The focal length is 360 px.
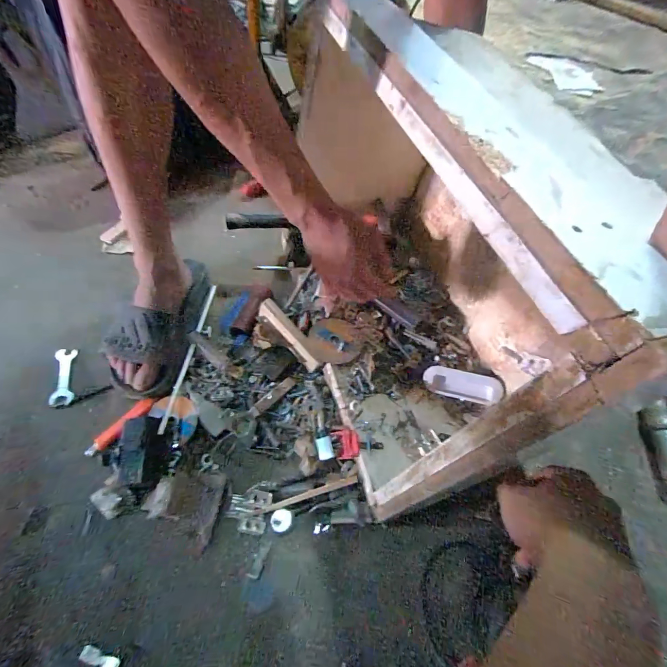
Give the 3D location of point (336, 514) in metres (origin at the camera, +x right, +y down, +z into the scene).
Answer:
(0.004, 0.232, 0.457)

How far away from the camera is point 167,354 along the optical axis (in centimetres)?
54.0

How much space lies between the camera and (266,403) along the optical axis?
0.531 metres

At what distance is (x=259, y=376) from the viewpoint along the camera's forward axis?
0.551 meters

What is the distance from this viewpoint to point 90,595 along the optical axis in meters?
0.397

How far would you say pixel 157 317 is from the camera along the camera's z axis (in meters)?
0.536

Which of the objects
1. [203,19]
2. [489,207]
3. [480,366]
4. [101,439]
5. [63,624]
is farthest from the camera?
[480,366]

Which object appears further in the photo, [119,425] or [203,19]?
[119,425]

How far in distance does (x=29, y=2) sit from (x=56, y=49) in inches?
2.87

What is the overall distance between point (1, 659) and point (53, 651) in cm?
5.7

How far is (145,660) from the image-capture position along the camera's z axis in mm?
365

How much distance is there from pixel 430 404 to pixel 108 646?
18.56 inches

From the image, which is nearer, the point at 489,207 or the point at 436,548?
the point at 489,207

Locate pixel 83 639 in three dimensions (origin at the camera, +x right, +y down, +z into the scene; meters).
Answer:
(-0.265, 0.324, 0.373)

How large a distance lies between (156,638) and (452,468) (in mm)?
368

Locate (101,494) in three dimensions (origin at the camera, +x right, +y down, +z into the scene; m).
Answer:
(-0.290, 0.202, 0.447)

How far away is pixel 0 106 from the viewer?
0.779 metres

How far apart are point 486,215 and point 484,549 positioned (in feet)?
1.283

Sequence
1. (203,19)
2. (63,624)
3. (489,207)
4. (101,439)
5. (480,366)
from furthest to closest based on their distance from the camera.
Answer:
(480,366)
(101,439)
(63,624)
(203,19)
(489,207)

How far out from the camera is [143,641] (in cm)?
37.6

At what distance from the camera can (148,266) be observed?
0.530 meters

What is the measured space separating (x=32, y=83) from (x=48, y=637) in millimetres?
1032

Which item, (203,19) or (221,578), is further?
(221,578)
